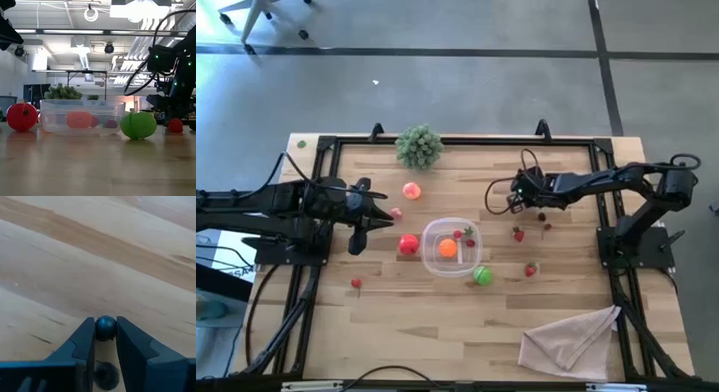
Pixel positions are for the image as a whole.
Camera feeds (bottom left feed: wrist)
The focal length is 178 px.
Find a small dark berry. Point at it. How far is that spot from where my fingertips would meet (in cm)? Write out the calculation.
Where the fingertips would meet: pixel (107, 325), depth: about 10.9 cm
Small dark berry: pixel (104, 326), depth: about 10.2 cm
Forward = object depth - fingertip depth = 10.2 - 10.9 = -0.7 cm
Right of the fingertips: about -0.2 cm
Down from the fingertips: about 0.0 cm
Total distance = sqrt(forward^2 + right^2 + down^2) = sqrt((-0.7)^2 + (-0.2)^2 + 0.0^2) = 0.7 cm
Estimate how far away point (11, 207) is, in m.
0.126
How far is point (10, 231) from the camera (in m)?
0.122
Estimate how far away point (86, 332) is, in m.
0.083
